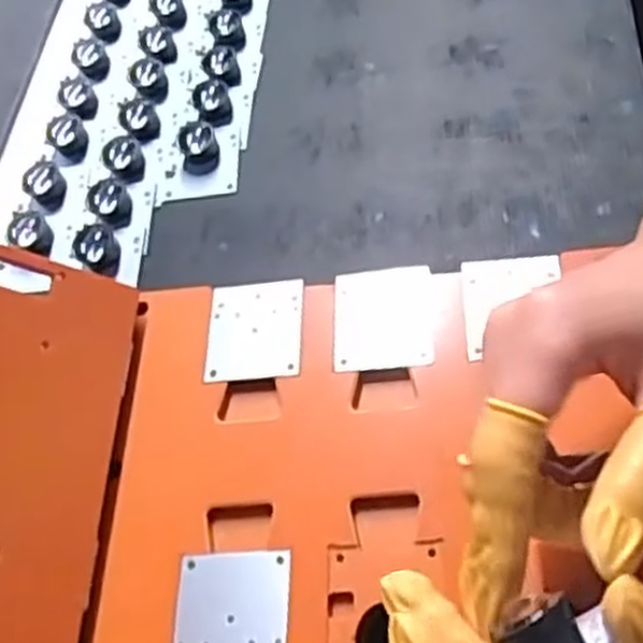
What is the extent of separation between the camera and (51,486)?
0.36 meters

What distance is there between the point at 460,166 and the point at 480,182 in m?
0.01

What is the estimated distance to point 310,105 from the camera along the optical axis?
49.1 cm

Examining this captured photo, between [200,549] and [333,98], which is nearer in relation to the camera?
[200,549]

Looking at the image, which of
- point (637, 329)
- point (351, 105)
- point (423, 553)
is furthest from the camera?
point (351, 105)

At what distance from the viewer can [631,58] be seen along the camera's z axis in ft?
1.46

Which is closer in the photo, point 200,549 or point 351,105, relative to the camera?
point 200,549

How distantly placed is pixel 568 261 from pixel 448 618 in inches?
6.86

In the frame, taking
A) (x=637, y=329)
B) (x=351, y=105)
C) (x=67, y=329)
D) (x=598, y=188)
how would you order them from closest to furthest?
(x=637, y=329) → (x=67, y=329) → (x=598, y=188) → (x=351, y=105)

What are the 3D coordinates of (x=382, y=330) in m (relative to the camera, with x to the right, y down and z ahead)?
(0.028, 0.003, 0.388)

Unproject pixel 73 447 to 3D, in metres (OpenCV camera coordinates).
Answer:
(-0.101, 0.049, 0.373)

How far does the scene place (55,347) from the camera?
0.37 m

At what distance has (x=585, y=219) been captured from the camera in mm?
418

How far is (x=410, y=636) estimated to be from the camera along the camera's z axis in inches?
9.86

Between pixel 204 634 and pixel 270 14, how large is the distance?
0.36 m

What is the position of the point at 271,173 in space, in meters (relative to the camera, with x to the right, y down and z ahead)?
(-0.028, -0.085, 0.475)

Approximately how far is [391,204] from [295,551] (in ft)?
0.60

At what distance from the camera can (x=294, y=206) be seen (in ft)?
1.51

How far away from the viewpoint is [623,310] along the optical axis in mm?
246

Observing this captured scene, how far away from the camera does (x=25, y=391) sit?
0.36 meters

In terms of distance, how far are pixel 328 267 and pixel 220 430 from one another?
3.98 inches

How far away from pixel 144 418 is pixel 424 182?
0.609 ft
